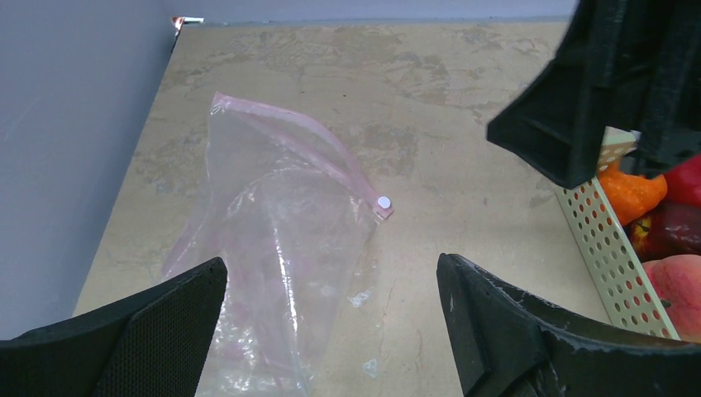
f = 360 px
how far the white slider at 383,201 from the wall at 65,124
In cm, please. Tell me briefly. About 38.9 centimeters apart.
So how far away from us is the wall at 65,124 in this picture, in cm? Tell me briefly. Roughly 41.7 centimeters.
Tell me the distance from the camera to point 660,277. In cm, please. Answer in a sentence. I'd say 31.1 centimeters.
